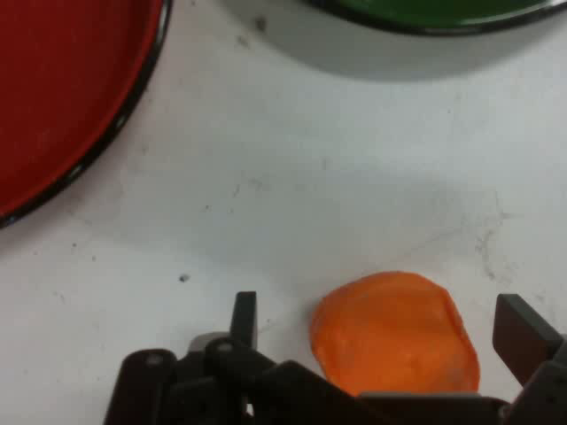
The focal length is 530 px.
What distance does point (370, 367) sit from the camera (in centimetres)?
19.5

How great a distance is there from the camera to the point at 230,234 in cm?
25.0

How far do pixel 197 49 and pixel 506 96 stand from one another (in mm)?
145

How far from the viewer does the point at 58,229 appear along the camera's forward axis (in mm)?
254

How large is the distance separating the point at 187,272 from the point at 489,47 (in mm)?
174

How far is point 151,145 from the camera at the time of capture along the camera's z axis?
0.830 ft

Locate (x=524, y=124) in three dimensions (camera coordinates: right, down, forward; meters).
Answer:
(0.109, -0.040, 0.247)

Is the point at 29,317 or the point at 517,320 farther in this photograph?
the point at 29,317

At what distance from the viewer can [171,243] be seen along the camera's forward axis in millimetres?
251

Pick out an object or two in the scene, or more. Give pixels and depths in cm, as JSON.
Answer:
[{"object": "red plate", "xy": [62, 88], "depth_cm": 25.1}, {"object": "orange fruit", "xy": [393, 332], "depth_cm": 19.6}]

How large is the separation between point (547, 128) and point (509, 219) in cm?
4.5

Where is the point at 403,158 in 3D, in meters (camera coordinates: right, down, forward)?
(0.055, -0.025, 0.248)

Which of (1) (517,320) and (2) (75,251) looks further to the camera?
(2) (75,251)

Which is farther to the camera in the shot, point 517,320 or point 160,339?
point 160,339

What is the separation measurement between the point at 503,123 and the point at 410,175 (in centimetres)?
4.8

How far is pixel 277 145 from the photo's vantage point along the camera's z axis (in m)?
0.251

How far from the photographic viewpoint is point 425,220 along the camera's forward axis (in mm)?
247

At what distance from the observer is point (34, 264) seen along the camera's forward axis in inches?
9.99
